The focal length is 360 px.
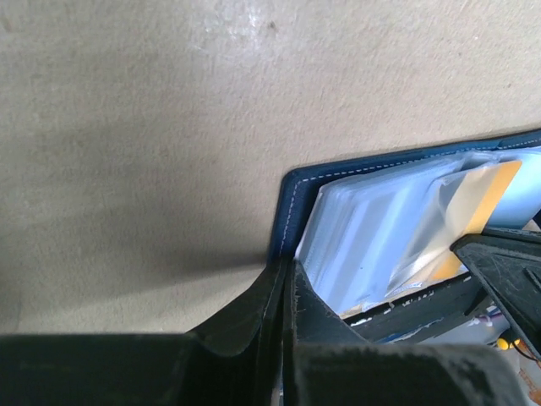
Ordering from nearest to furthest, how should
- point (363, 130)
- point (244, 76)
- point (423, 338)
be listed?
point (244, 76), point (363, 130), point (423, 338)

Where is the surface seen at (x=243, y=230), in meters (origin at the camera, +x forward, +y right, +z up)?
(0.128, -0.009, -0.010)

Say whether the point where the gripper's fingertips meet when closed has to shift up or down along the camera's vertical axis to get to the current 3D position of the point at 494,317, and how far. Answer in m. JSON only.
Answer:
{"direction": "down", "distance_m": 0.116}

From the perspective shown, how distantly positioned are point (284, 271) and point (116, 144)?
0.219 feet

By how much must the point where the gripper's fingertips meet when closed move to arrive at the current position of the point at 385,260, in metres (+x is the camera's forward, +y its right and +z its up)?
(0.009, 0.045, 0.000)

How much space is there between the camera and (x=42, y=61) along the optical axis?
69 mm

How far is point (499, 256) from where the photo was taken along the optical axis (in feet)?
0.581

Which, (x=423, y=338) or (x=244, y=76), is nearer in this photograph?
(x=244, y=76)

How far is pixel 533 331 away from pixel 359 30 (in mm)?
192

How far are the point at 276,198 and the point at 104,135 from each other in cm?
5.7

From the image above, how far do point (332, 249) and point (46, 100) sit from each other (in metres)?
0.099

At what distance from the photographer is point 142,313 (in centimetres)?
13.9

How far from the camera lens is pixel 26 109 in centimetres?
7.4

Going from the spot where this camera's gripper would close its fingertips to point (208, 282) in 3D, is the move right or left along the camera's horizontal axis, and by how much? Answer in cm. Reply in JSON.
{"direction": "left", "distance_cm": 3.0}

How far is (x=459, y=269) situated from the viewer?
22.0 centimetres

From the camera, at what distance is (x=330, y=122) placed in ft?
0.354

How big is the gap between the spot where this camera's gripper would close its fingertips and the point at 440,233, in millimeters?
79

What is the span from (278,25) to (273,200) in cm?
5.7

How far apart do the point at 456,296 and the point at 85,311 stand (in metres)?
0.298

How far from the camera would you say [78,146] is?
84 mm

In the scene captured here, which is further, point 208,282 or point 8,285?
point 208,282

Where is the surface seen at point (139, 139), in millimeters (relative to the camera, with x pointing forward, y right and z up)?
(88, -30, 15)

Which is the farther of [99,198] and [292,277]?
[292,277]

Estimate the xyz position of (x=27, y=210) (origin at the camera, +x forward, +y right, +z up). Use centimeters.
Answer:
(9.0, -5.7, -0.2)

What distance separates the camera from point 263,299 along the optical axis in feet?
0.319

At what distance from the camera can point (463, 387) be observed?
0.029 metres

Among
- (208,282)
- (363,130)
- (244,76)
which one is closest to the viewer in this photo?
(244,76)
